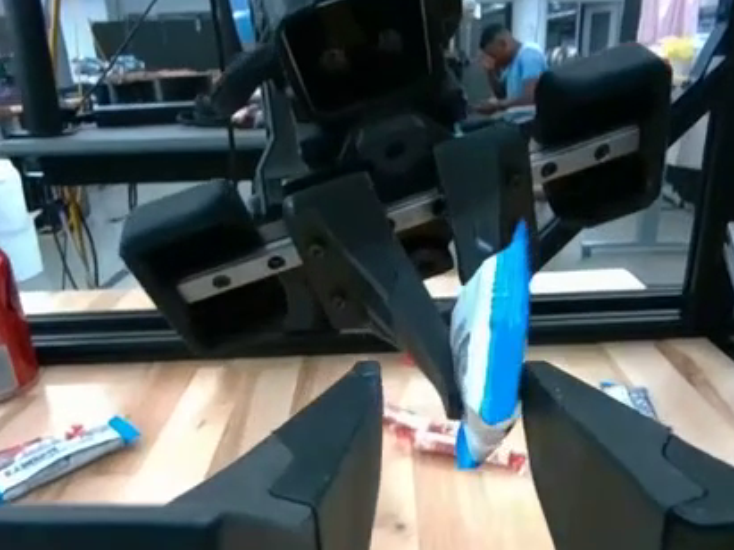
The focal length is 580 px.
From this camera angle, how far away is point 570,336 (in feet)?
1.656

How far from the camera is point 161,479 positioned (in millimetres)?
367

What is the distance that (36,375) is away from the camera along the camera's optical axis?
0.488 m

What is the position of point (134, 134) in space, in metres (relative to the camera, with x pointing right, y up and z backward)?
(-0.345, 0.209, -0.886)

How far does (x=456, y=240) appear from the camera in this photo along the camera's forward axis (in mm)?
169

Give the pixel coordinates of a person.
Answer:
(499,59)

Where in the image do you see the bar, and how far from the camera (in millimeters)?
[492, 345], 124 millimeters

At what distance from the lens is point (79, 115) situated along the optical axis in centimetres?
97.1

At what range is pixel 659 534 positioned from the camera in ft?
0.190

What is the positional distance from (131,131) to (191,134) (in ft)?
0.434

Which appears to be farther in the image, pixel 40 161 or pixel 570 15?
pixel 570 15

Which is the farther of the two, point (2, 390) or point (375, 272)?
point (2, 390)

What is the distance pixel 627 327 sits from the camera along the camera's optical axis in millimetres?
505

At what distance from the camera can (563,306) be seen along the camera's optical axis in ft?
1.795

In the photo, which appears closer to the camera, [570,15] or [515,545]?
[515,545]

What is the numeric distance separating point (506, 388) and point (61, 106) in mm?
951

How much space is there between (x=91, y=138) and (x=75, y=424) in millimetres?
558

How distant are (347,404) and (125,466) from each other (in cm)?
35.0

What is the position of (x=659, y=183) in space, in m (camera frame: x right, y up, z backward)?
(0.108, 0.034, -0.207)
